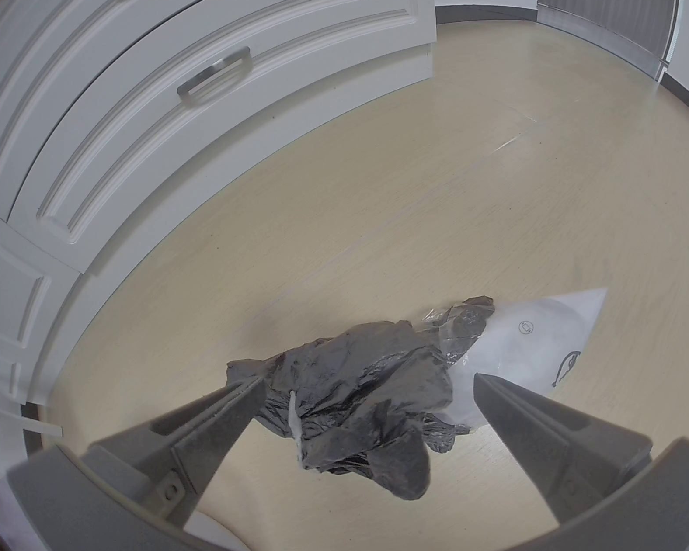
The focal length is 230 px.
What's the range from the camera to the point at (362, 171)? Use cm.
The point at (362, 171) lies at roughly 28.5 cm from the camera.
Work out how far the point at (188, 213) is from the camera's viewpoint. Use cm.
From the lens, the point at (188, 213) is about 35.3 cm away.
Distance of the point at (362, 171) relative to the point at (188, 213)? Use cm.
The segment joining the point at (188, 213) and the point at (362, 171) has a length of 31.2 cm.
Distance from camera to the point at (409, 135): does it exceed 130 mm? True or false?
True.
